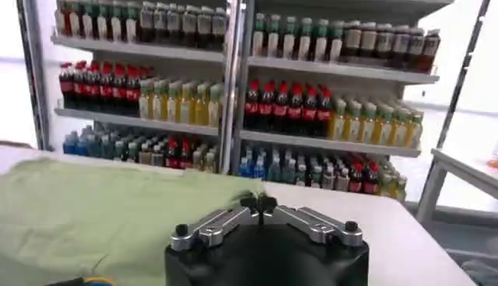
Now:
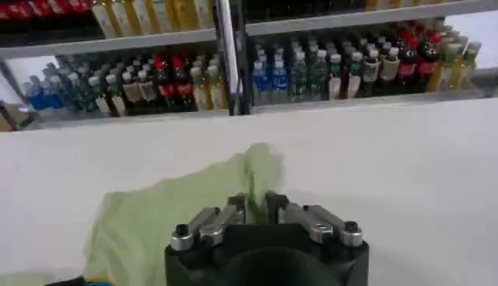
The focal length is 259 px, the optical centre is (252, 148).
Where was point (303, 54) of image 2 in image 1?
[278, 159]
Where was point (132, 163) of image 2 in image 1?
[150, 183]
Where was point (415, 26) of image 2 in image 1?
[365, 157]
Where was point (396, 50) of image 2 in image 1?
[347, 170]
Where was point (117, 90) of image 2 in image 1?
[133, 154]
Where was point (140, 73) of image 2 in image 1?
[155, 146]
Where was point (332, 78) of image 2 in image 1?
[299, 181]
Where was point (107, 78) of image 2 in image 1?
[130, 144]
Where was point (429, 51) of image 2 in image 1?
[370, 176]
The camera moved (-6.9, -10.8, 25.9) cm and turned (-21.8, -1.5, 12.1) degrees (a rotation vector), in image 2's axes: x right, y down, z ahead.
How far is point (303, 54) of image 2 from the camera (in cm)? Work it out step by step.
Match in image 1: (278, 159)
Lens distortion: small
Corrected for the turn = (278, 159) rotated by (21.8, 1.5, -12.1) degrees = (278, 51)
Parallax in x = 278 - 303 = -25 px
Pixels from centre = 278 - 252 = 26 px
Depth = (focal length * move right - pixels from centre * move ahead) / parallax = (259 * (-6.9) - 26 * 25.9) / (-25) = (-1787.1 - 673.4) / (-25) = -2460.5 / (-25) = 98.4 cm
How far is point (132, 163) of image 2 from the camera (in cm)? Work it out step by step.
Match in image 1: (150, 183)
Lens distortion: small
Corrected for the turn = (150, 183) rotated by (21.8, 1.5, -12.1) degrees = (156, 104)
Parallax in y = 104 - 163 = -59 px
Pixels from centre = 104 - 148 = -44 px
Depth = (focal length * move down - pixels from centre * move ahead) / parallax = (259 * (-10.8) - (-44) * 25.9) / (-59) = (-2797.2 - (-1139.6)) / (-59) = -1657.6 / (-59) = 28.1 cm
